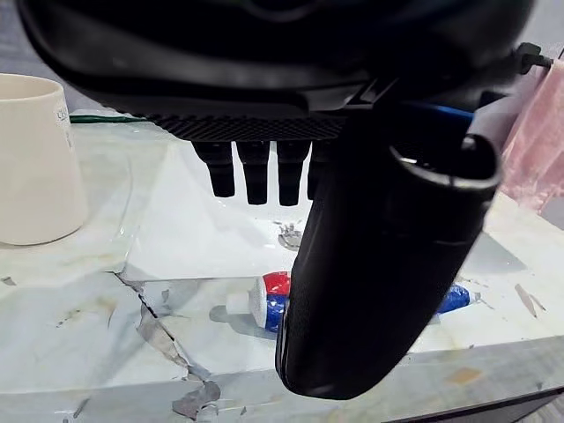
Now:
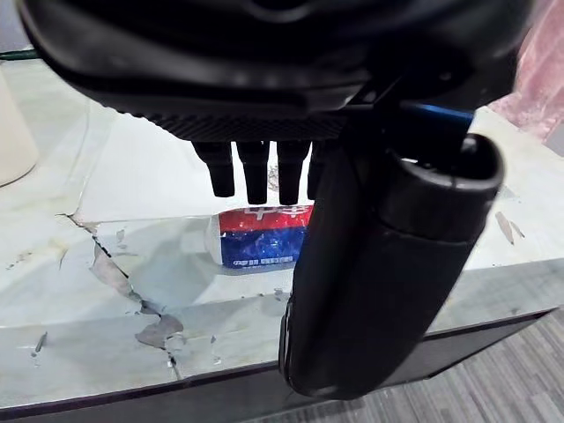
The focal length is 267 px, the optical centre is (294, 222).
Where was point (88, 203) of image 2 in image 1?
[135, 261]
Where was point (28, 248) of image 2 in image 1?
[77, 305]
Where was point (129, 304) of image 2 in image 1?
[175, 369]
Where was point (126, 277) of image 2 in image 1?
[172, 339]
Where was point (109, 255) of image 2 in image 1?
[155, 315]
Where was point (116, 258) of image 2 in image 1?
[162, 319]
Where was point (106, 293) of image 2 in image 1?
[152, 356]
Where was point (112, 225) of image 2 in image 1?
[157, 284]
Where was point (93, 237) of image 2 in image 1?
[140, 296]
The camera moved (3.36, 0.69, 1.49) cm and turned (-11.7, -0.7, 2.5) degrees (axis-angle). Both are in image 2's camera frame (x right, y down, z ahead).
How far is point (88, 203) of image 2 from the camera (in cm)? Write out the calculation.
In image 1: (135, 261)
Lens distortion: small
Corrected for the turn = (135, 261) rotated by (11.7, 0.7, -2.5) degrees = (142, 213)
Parallax in x = 142 − 88 = 54 px
Pixels from centre = 142 − 294 = -152 px
Depth = (focal length × move right − pixels from centre × move ahead) ÷ parallax = (267 × 3.36 − (-152) × 1.49) ÷ 54 = (897.12 − (-226.48)) ÷ 54 = 1123.6 ÷ 54 = 20.8 cm
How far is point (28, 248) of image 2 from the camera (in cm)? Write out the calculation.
In image 1: (77, 305)
Lens distortion: small
Corrected for the turn = (77, 305) rotated by (11.7, 0.7, -2.5) degrees = (94, 256)
Parallax in x = 94 − 28 = 66 px
Pixels from centre = 94 − 294 = -200 px
Depth = (focal length × move right − pixels from centre × move ahead) ÷ parallax = (267 × 3.36 − (-200) × 1.49) ÷ 66 = (897.12 − (-298)) ÷ 66 = 1195.12 ÷ 66 = 18.1 cm
